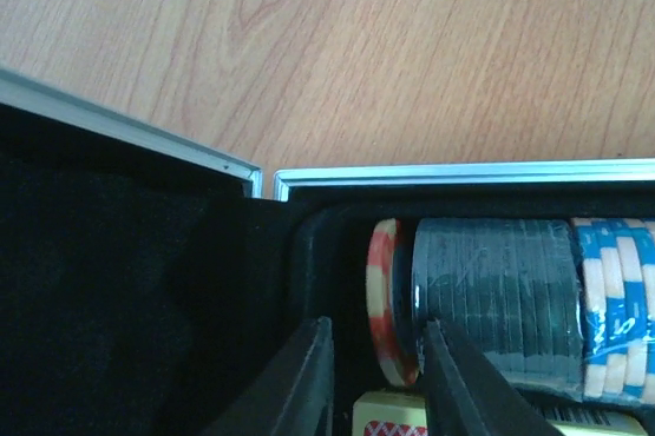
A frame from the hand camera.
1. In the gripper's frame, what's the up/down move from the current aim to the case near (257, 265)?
For the arm to point straight at the case near (257, 265), its up/down shift in the gripper's own frame is 0.006 m up.
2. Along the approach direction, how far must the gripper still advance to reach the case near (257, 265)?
Only counting the approach direction, the case near (257, 265) is forward of the fingertip plane by 0.021 m.
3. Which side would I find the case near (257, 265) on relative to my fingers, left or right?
The case near (257, 265) is positioned to the gripper's left.
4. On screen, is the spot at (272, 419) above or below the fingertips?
The spot at (272, 419) appears below the fingertips in the shot.
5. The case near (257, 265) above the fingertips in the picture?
Yes.
